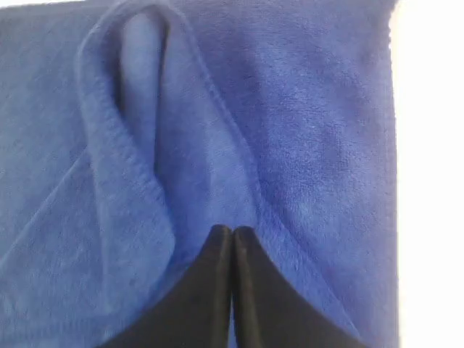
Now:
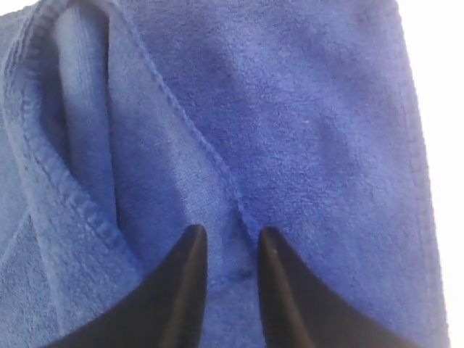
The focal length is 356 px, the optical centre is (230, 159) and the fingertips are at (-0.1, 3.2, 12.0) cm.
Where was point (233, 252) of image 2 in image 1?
[245, 213]
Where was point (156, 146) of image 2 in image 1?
[193, 127]
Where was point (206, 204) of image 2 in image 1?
[228, 177]
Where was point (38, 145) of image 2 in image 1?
[108, 116]
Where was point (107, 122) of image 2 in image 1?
[156, 104]
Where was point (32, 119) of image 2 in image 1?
[104, 96]
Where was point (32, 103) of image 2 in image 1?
[104, 82]
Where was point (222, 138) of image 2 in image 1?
[244, 130]
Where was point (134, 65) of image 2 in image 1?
[185, 63]
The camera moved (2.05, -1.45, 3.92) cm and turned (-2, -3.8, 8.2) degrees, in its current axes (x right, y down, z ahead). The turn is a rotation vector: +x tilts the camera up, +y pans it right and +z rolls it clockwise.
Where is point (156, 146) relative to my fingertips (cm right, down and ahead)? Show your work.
In image 1: (193, 127)
Lens distortion: small
Without the rotation = (193, 127) rotated by (2, 3.8, -8.2) degrees = (212, 119)
Parallax in x = 212 - 156 = 56 px
Pixels from centre = 212 - 230 = -18 px
Depth = (focal length * move right - pixels from centre * move ahead) / parallax = (356 * 2.05 - (-18) * 3.92) / 56 = (729.8 - (-70.56)) / 56 = 800.36 / 56 = 14.3 cm
Right of the camera = (x - centre x) * depth / focal length = (156 - 230) * 14.3 / 356 = -3.0 cm
Down from the camera = (y - centre y) * depth / focal length = (146 - 159) * 14.3 / 356 = -0.5 cm
From the fingertips = (right, down, depth) - fingertips = (-3.0, -0.5, 14.3) - (-0.1, 3.2, 12.0) = (-2.9, -3.7, 2.3) cm
Is that point where the fingertips would close? no
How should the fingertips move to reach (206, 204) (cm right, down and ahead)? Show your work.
In image 1: (228, 177)
Lens distortion: small
Without the rotation = (228, 177) rotated by (2, 3.8, -8.2) degrees = (253, 163)
Parallax in x = 253 - 206 = 47 px
Pixels from centre = 253 - 230 = 23 px
Depth = (focal length * move right - pixels from centre * move ahead) / parallax = (356 * 2.05 - 23 * 3.92) / 47 = (729.8 - 90.16) / 47 = 639.64 / 47 = 13.6 cm
Right of the camera = (x - centre x) * depth / focal length = (206 - 230) * 13.6 / 356 = -0.9 cm
Down from the camera = (y - centre y) * depth / focal length = (204 - 159) * 13.6 / 356 = 1.7 cm
From the fingertips = (right, down, depth) - fingertips = (-0.9, 1.7, 13.6) - (-0.1, 3.2, 12.0) = (-0.8, -1.5, 1.6) cm
Is that point where the fingertips would close? no
